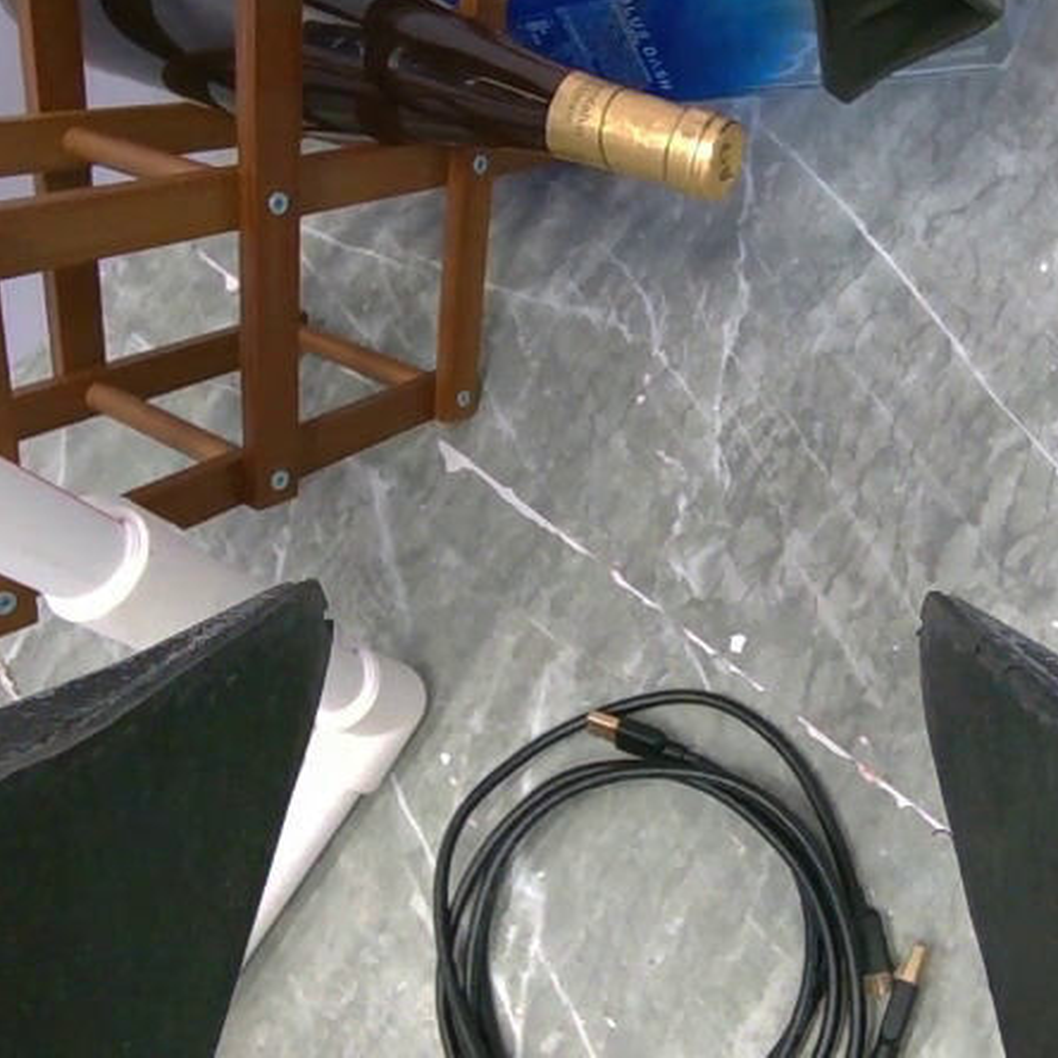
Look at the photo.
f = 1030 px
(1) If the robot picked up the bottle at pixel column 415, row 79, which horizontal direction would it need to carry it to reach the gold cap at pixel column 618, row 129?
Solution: Right
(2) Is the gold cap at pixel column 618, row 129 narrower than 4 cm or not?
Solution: Yes
